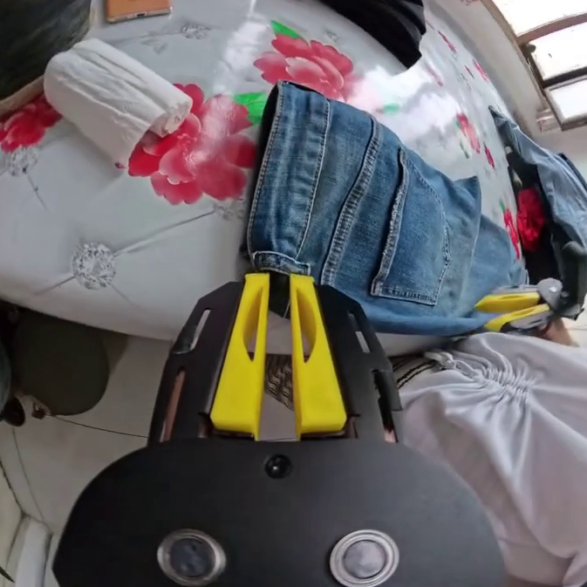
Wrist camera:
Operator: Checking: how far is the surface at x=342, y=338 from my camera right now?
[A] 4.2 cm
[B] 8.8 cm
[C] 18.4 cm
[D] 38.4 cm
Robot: B
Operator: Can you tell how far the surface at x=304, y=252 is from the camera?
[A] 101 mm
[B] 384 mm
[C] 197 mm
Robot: C
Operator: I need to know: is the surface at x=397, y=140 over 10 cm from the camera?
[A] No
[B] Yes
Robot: B
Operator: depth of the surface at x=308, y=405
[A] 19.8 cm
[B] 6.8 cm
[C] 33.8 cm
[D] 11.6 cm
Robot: B
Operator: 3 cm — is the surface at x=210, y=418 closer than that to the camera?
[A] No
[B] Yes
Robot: A
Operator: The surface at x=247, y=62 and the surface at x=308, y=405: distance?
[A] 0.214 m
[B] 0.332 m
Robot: B
